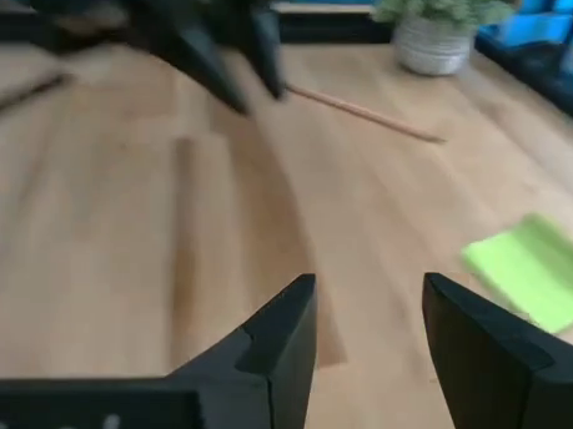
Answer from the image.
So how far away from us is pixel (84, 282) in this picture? Close to 24.3 cm.
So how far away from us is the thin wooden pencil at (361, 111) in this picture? Looks like 39.8 cm.
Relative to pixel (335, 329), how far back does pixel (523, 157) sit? Roughly 12.8 cm.
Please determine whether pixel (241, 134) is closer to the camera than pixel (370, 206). no
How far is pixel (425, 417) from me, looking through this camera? Approximately 17.8 cm.
